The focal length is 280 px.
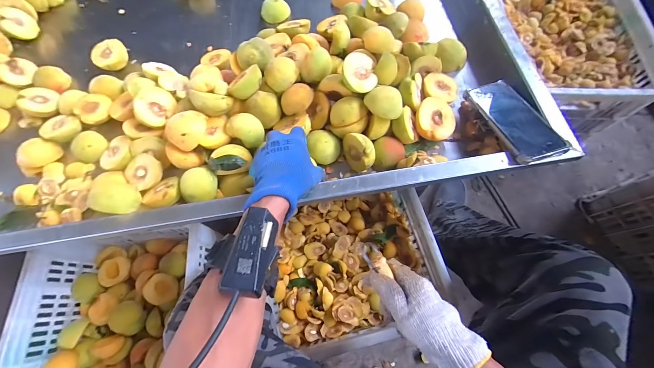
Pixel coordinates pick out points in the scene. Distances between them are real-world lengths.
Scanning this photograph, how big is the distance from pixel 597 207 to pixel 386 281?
0.905 m

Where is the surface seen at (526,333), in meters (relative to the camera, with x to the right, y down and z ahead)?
(0.255, 0.190, 0.351)

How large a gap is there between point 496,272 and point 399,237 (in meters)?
0.204

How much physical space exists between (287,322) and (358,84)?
18.98 inches

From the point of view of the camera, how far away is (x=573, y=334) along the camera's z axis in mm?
327

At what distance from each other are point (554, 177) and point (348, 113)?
0.873 meters

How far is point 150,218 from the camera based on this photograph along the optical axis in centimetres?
39.8

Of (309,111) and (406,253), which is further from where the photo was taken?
(406,253)

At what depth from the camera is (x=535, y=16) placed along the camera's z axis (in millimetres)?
777

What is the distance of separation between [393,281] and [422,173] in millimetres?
157

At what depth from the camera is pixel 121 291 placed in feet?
2.134

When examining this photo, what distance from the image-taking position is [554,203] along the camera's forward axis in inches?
35.24

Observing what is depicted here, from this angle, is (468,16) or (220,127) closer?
(220,127)

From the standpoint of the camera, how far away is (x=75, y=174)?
488 millimetres

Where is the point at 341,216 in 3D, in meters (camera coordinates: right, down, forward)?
(0.036, 0.079, 0.674)

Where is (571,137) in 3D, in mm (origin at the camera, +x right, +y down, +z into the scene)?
(358, -69, 403)

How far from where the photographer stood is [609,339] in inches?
12.58

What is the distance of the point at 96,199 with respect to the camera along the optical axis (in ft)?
1.263

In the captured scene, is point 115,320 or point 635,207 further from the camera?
point 635,207

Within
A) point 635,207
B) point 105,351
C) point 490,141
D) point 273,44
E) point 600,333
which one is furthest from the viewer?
point 635,207

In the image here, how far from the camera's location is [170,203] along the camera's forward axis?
42.5 cm

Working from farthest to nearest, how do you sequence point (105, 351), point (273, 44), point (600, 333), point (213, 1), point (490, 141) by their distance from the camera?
point (213, 1) → point (105, 351) → point (273, 44) → point (490, 141) → point (600, 333)

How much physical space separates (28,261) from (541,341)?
916mm
